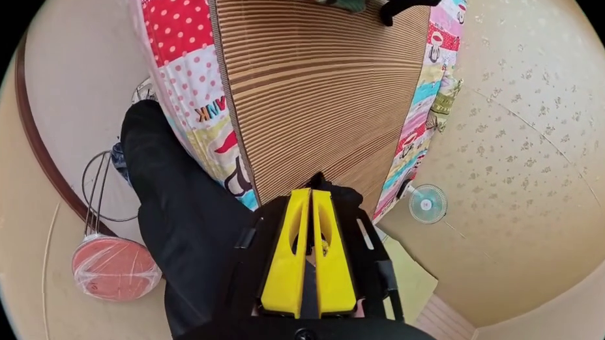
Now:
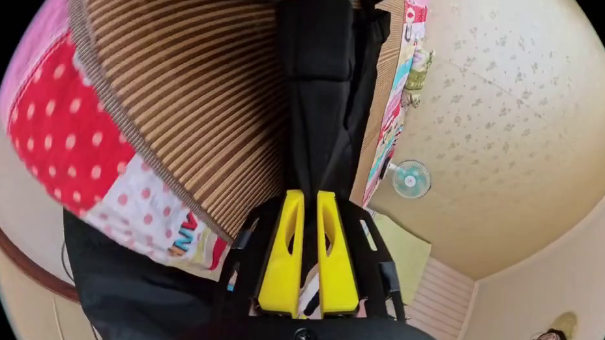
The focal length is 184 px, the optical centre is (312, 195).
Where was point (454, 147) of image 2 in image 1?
[475, 178]
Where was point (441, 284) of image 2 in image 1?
[439, 325]
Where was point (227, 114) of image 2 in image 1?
[266, 52]
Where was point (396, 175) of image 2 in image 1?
[413, 197]
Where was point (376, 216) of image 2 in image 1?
[387, 240]
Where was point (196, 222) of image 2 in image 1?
[225, 107]
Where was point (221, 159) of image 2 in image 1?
[255, 75]
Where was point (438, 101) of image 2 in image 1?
[463, 129]
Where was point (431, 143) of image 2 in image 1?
[452, 171]
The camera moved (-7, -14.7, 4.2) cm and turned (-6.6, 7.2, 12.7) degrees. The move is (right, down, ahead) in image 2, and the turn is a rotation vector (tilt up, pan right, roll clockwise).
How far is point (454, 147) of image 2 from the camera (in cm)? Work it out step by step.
Same point in image 1: (475, 178)
Lens distortion: too large to triangulate
Estimated depth ≈ 114.2 cm
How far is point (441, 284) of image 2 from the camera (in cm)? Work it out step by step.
Same point in image 1: (439, 325)
Lens distortion: too large to triangulate
Estimated depth ≈ 202.9 cm
